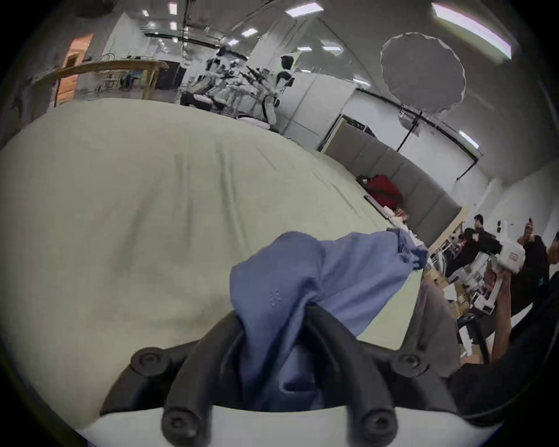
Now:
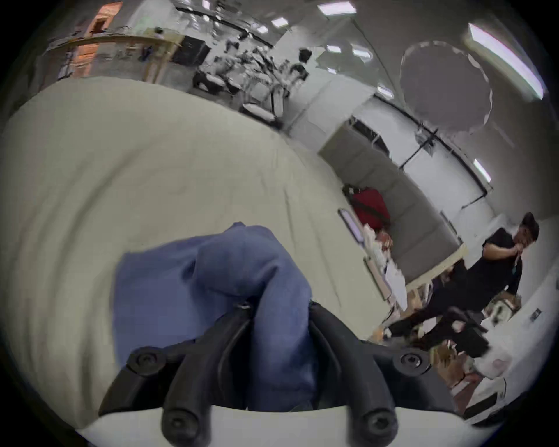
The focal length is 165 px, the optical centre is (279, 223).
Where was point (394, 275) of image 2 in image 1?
[416, 243]
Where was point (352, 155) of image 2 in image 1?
[357, 150]
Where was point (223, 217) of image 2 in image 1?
[320, 202]
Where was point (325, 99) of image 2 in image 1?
[312, 100]
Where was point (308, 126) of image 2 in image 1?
[301, 129]
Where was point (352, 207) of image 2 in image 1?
[369, 193]
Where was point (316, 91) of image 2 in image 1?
[302, 95]
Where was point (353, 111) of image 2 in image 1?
[342, 108]
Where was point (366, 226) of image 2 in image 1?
[385, 207]
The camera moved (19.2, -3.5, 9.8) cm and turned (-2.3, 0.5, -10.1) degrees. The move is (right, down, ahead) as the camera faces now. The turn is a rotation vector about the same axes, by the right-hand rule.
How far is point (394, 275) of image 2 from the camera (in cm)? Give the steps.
In image 1: (416, 243)
Lens distortion: too large to triangulate
Depth by eye ≈ 58.7 cm
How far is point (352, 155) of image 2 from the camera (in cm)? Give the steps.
In image 1: (357, 150)
Lens distortion: too large to triangulate
Depth by eye ≈ 97.3 cm
